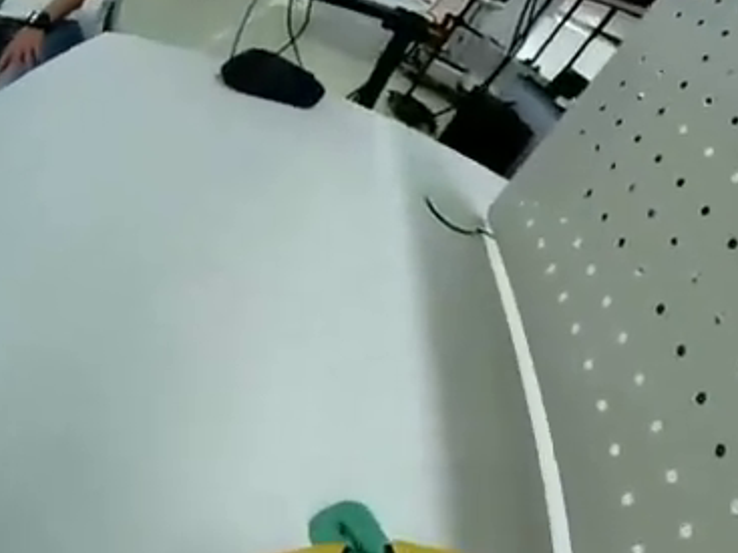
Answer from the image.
The spot at 471,55 lies at roughly 168.4 inches from the camera.
The spot at 155,356 sits 6.0 inches from the camera.
The z-distance from the camera to the spot at 449,165 is 17.5 inches.
